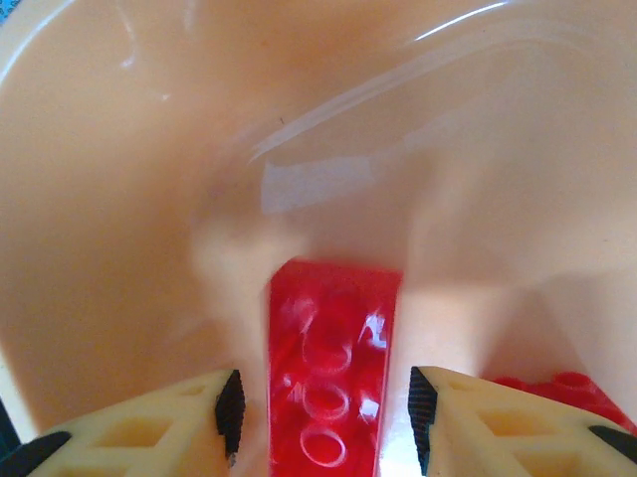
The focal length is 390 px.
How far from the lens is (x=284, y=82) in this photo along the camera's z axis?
10.1 cm

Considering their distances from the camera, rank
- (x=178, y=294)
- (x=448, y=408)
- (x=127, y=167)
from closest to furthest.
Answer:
(x=448, y=408)
(x=127, y=167)
(x=178, y=294)

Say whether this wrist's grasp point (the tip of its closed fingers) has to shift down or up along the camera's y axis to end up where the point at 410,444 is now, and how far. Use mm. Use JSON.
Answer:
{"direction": "down", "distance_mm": 30}

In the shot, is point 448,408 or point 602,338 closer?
point 448,408

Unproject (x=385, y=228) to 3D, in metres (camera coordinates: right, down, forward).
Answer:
(0.018, -0.003, 0.112)

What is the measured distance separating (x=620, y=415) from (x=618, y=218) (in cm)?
4.8

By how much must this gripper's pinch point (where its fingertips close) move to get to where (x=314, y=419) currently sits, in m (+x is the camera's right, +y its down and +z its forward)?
(-0.003, 0.011, 0.005)

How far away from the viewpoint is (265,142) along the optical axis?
0.357 ft

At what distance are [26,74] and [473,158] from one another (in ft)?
0.324

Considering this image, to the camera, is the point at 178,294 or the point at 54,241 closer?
the point at 54,241

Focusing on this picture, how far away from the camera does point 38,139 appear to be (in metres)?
0.074

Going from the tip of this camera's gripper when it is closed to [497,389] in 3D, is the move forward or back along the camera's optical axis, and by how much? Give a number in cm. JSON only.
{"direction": "back", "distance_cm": 1.7}

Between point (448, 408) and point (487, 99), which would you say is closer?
point (448, 408)

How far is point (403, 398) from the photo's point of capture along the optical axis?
120 mm

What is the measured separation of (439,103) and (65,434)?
106 millimetres

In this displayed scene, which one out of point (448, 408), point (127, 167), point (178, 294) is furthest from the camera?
point (178, 294)

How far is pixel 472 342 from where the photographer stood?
0.113m

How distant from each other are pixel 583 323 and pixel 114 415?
114 mm

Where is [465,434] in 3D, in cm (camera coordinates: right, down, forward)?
(2.3, 3.2, 6.3)

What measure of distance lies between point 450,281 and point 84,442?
92 millimetres

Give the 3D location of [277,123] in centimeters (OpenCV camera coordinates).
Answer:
(-1.2, -3.2, 10.7)

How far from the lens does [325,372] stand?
9.7cm

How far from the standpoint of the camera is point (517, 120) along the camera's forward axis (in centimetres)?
9.9

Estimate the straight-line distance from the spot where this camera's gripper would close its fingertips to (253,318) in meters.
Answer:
0.041

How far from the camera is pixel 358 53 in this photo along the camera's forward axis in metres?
0.097

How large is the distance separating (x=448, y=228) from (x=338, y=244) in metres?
0.032

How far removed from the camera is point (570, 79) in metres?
0.094
